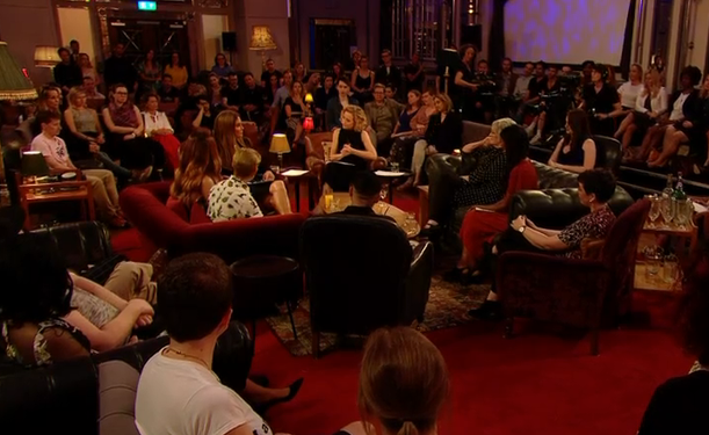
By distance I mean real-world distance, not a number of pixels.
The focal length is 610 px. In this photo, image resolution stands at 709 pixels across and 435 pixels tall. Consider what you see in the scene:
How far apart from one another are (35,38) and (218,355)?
10342 millimetres

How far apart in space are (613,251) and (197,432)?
257 cm

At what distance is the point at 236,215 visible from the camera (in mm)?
3757

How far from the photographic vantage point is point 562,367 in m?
3.30

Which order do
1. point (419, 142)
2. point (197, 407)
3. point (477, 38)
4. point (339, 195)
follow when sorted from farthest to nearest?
1. point (477, 38)
2. point (419, 142)
3. point (339, 195)
4. point (197, 407)

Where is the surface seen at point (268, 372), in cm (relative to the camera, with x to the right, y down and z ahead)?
(-46, 84, 332)

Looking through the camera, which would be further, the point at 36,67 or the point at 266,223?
the point at 36,67

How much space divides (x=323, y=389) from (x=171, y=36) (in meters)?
10.7

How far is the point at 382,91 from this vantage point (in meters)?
8.13

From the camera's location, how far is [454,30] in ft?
39.8

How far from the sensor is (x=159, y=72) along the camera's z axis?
11591 millimetres

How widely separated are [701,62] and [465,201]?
16.4ft

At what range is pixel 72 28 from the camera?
1132cm

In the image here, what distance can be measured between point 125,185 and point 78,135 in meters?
0.75

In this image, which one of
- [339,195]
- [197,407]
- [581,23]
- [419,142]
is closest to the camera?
[197,407]

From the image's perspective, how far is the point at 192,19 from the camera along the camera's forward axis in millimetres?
12169

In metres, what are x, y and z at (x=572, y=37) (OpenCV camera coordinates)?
(3.53, -2.91, 9.79)

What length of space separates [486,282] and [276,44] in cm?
876

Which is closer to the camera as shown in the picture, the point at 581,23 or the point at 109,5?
the point at 581,23

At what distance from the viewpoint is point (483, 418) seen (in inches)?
112

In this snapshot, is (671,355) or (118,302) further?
(671,355)

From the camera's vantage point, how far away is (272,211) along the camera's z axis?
4.84 meters

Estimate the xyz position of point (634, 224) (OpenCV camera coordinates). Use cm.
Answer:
(152, 4, 328)
